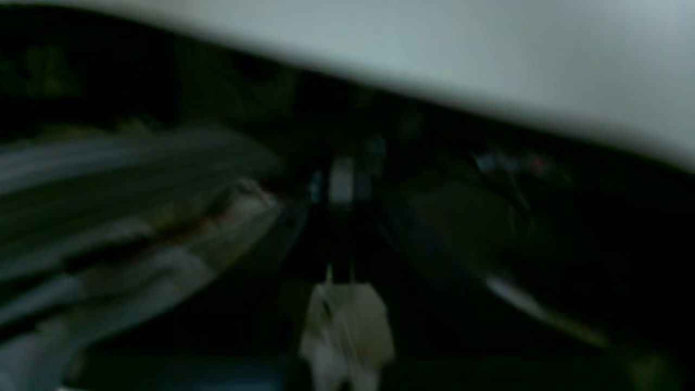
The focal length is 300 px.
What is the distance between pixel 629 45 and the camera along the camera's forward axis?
71mm

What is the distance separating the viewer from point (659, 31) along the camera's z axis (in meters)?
0.068

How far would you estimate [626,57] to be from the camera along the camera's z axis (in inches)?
2.84

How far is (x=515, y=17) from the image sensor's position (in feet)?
0.261

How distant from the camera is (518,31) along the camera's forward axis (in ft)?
0.263

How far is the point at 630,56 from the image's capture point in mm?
72

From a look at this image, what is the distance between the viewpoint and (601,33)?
7.3cm
